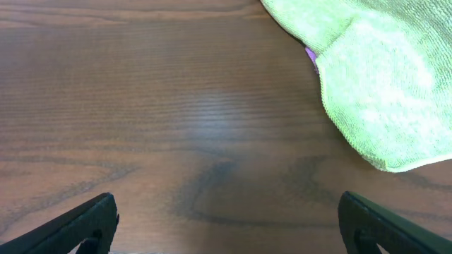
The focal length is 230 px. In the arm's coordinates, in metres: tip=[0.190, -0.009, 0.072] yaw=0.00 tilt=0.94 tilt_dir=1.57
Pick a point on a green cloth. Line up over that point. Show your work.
Green cloth: pixel (378, 41)
Spot straight below the gripper: (223, 229)
Error right in the image: about 0.136 m
Error up in the image: about 0.149 m
Image right, in the arm's axes = (cos(yaw), sin(yaw)) = (cos(0.00), sin(0.00)) = (1.000, 0.000)
Image up, in the arm's axes = (-sin(yaw), cos(yaw)) = (0.000, 1.000)
Move = error right * image right + error up * image up = 0.136 * (1.000, 0.000) + 0.149 * (0.000, 1.000) = (0.136, 0.149) m
Goal = tip + move = (0.190, -0.009) + (0.136, 0.149) = (0.326, 0.140) m
Length of the move = sqrt(0.136^2 + 0.149^2) = 0.202 m
Lined up already (within 0.02 m)? 0.202 >= 0.02, so no
